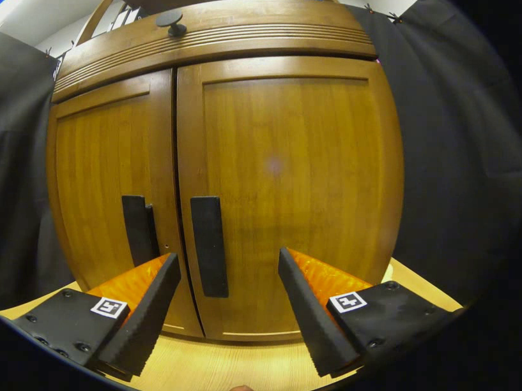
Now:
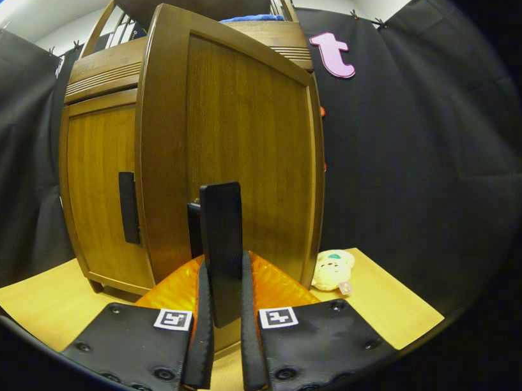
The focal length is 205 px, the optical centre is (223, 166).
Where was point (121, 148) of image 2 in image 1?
[124, 154]
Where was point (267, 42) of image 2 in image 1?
[315, 20]
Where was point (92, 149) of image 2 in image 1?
[86, 160]
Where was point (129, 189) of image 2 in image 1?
[139, 220]
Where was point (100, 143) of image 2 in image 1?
[96, 152]
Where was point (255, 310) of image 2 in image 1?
on the gripper
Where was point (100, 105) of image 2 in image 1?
[95, 100]
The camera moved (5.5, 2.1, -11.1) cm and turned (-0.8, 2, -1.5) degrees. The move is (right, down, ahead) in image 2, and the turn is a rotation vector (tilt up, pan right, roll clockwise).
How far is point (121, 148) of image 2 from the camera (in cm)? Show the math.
In image 1: (124, 154)
Lens distortion: too large to triangulate
Estimated depth ≈ 36.5 cm
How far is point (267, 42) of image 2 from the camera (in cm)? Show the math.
In image 1: (315, 20)
Lens distortion: too large to triangulate
Estimated depth ≈ 32.1 cm
